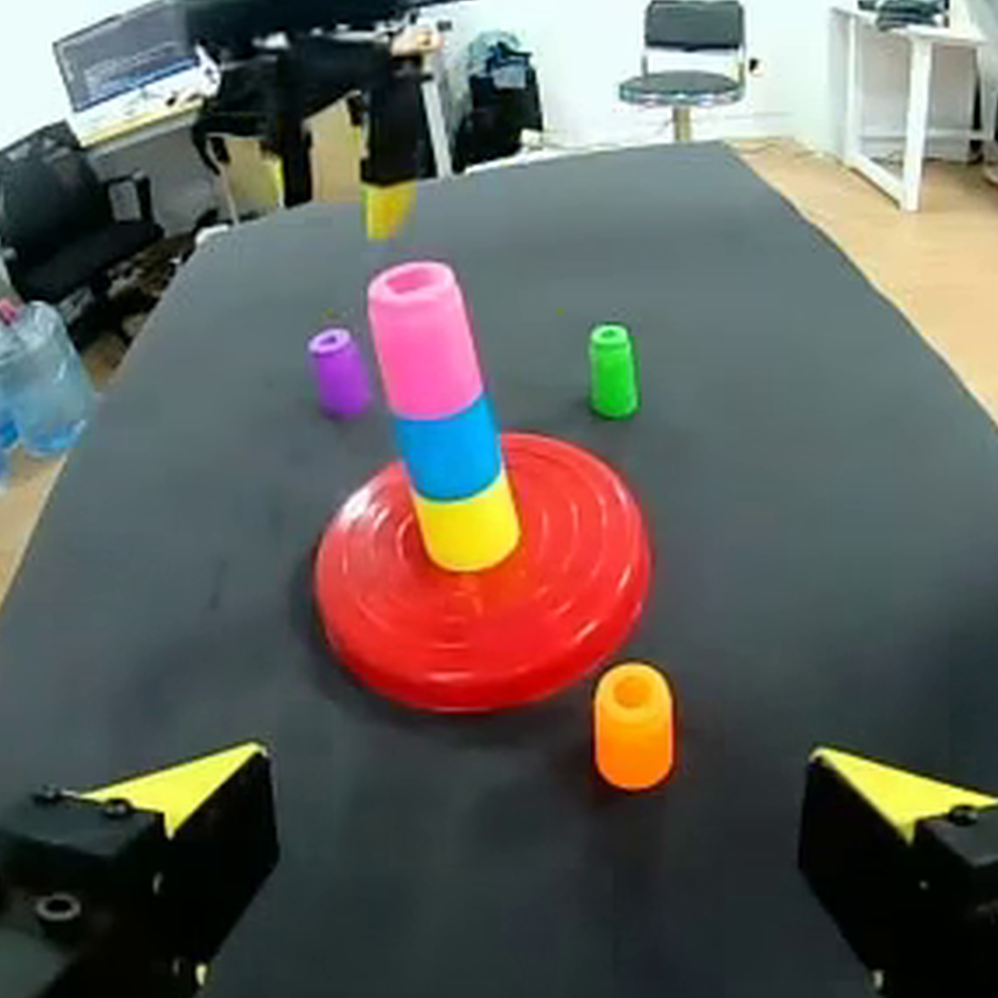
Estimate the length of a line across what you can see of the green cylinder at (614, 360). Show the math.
Actual size ≈ 6.0 cm
Edges: (614, 323), (614, 418)
Apparent size = 418 - 323 = 95 px
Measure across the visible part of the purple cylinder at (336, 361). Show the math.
Actual size ≈ 6.5 cm
Edges: (328, 329), (352, 417)
Apparent size = √((352 - 328)² + (417 - 329)²) = 91 px
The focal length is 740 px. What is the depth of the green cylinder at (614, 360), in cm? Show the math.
Distance = focal length × actual size / apparent size = 740 × 6.0 / 95 = 46.7 cm
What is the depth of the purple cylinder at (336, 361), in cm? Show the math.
Distance = focal length × actual size / apparent size = 740 × 6.5 / 91 = 52.9 cm
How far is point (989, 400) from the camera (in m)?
1.578
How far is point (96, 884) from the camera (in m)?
0.062
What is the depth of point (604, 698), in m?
0.262
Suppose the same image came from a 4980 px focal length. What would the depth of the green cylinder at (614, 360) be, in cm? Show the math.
Distance = focal length × actual size / apparent size = 4980 × 6.0 / 95 = 314.5 cm
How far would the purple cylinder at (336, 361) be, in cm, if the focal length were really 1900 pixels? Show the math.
Distance = focal length × actual size / apparent size = 1900 × 6.5 / 91 = 135.7 cm
